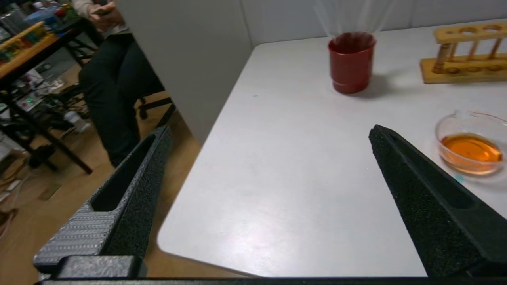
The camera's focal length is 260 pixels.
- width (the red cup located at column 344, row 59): 7.2 cm
